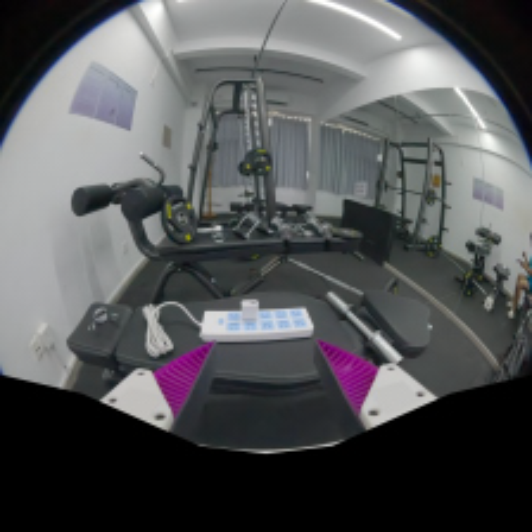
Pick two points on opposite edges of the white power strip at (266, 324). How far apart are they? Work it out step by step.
Actual size: about 29.1 cm
Opposite edges: (202, 327), (311, 323)
Size in pixels = sqrt((311 - 202)^2 + (327 - 323)^2) = 109 px
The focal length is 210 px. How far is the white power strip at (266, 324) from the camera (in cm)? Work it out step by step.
Distance from the camera = focal length * actual size / size in pixels = 210 * 29.1 / 109 = 56.1 cm
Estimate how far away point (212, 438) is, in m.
0.651
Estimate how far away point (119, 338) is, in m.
0.461
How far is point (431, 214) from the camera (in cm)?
351.9
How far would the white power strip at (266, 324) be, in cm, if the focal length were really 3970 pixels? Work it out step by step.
Distance from the camera = focal length * actual size / size in pixels = 3970 * 29.1 / 109 = 1059.9 cm
